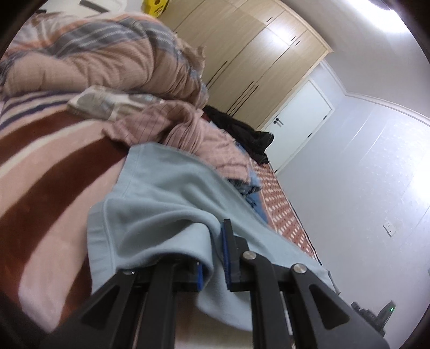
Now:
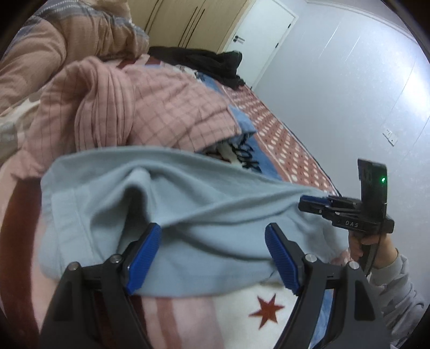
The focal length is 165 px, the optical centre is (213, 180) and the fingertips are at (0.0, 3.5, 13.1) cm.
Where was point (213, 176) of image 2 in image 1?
[227, 197]
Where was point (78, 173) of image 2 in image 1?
[160, 156]
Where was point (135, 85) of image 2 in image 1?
[205, 132]
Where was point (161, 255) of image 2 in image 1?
[188, 226]
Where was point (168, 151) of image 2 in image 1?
[213, 169]
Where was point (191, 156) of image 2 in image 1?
[220, 178]
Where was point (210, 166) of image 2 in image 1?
[228, 189]
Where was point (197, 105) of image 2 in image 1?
[231, 156]
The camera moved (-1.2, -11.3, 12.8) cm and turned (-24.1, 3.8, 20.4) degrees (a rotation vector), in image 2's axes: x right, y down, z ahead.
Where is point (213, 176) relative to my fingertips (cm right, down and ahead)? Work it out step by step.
Match in image 1: (227, 197)
Lens distortion: small
Without the rotation = (227, 197) rotated by (24.1, -3.8, -20.4) degrees = (209, 123)
Disparity in y = 123 - 176 = -53 px
Pixels from centre = 123 - 180 = -57 px
Depth = (focal length * move down - pixels from centre * move ahead) / disparity = (165 * (-11.3) - (-57) * 12.8) / (-53) = (-1864.5 - (-729.6)) / (-53) = -1134.9 / (-53) = 21.4 cm
Right of the camera = (x - centre x) * depth / focal length = (213 - 213) * 21.4 / 165 = 0.0 cm
Down from the camera = (y - centre y) * depth / focal length = (176 - 180) * 21.4 / 165 = -0.5 cm
From the fingertips = (right, down, depth) - fingertips = (0.0, -0.5, 21.4) - (0.0, 3.5, 13.1) = (0.0, -4.0, 8.3) cm
Between the fingers? no
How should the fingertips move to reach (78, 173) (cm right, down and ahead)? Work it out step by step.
Match in image 1: (160, 156)
Lens distortion: noticeable, but triangulation still works here
Without the rotation = (160, 156) rotated by (24.1, -3.8, -20.4) degrees = (120, 103)
Disparity in y = 103 - 173 = -70 px
Pixels from centre = 103 - 180 = -77 px
Depth = (focal length * move down - pixels from centre * move ahead) / disparity = (165 * (-11.3) - (-77) * 12.8) / (-70) = (-1864.5 - (-985.6)) / (-70) = -878.9 / (-70) = 12.6 cm
Right of the camera ~ -13.8 cm
Down from the camera ~ -0.8 cm
From the fingertips = (right, down, depth) - fingertips = (-13.8, -0.8, 12.6) - (0.0, 3.5, 13.1) = (-13.8, -4.3, -0.5) cm
Between the fingers? no
